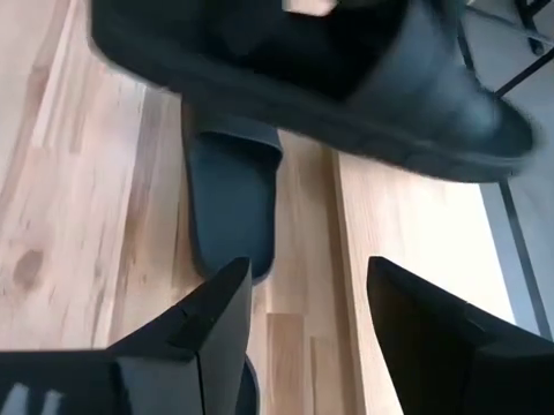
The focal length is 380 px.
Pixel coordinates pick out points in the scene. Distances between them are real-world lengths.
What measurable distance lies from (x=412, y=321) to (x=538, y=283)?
2.128 meters

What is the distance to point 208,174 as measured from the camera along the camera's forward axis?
1.150ft

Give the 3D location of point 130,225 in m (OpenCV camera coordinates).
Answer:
(-0.131, 0.016, 0.334)

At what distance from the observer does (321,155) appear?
0.445 meters

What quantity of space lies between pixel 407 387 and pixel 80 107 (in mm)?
379

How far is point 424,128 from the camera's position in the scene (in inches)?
8.62

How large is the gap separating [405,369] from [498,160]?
0.665 feet

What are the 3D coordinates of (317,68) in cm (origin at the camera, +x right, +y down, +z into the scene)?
(2.2, -7.4, 19.8)

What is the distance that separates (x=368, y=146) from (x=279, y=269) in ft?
0.589

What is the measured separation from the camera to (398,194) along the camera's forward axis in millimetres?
404

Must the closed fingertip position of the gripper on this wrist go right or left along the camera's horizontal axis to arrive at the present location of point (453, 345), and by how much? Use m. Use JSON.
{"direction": "right", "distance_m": 0.019}

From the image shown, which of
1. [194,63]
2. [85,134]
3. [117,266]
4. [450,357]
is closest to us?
[450,357]

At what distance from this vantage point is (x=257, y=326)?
0.340 metres

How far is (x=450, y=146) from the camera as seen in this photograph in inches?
8.98

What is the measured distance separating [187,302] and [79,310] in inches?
10.52

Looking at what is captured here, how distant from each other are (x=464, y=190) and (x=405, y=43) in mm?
314

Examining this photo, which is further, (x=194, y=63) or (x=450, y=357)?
(x=194, y=63)

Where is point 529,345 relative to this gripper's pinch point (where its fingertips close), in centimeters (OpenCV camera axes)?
(3.0, 0.4, -4.9)

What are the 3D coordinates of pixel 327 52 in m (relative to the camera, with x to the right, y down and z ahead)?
(0.026, -0.080, 0.193)

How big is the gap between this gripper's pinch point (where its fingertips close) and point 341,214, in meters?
0.270

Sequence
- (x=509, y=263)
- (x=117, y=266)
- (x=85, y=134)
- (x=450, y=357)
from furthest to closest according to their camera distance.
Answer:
(x=509, y=263), (x=85, y=134), (x=117, y=266), (x=450, y=357)

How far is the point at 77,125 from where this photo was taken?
352 millimetres

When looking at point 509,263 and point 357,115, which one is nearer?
point 357,115

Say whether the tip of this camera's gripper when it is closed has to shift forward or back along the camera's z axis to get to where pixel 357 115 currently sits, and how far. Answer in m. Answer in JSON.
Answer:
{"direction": "forward", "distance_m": 0.103}

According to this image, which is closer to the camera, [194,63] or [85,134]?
[194,63]

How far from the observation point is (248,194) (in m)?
0.359

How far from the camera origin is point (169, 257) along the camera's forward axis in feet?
1.100
